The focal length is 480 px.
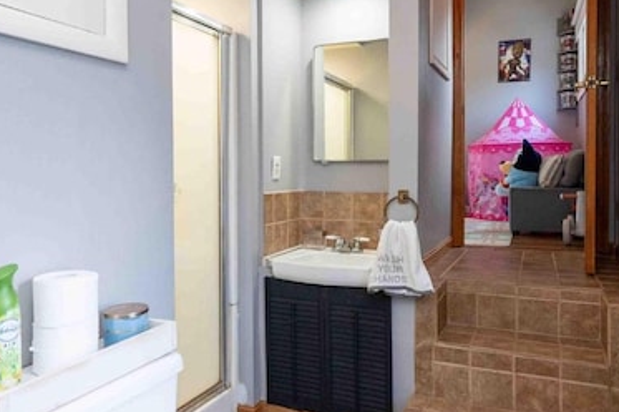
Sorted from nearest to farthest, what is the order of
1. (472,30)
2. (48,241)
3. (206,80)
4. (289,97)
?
(48,241), (206,80), (289,97), (472,30)

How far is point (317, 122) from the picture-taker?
2.75 metres

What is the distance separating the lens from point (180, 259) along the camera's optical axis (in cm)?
215

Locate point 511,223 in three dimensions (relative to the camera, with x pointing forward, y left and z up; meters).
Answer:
(4.13, -1.70, -0.14)

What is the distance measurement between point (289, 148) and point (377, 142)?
49cm

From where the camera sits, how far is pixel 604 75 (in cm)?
295

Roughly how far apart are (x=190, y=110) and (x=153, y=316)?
126 centimetres

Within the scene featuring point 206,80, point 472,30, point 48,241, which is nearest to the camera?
point 48,241

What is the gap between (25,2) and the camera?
85 cm

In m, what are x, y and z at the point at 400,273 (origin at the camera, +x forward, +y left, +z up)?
(2.04, -0.38, -0.27)

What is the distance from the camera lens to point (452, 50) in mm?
3057

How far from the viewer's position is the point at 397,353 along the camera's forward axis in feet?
7.07

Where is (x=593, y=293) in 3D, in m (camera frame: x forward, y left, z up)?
(2.12, -1.21, -0.37)

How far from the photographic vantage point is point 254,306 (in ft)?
7.99

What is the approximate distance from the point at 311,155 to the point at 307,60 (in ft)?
1.84

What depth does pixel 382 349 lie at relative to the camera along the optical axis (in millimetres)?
2171

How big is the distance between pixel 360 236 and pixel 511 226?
206cm

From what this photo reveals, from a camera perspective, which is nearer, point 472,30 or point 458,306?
point 458,306

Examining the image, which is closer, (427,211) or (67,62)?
(67,62)

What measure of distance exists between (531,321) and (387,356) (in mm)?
663

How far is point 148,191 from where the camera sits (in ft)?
3.77

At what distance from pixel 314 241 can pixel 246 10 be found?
50.6 inches
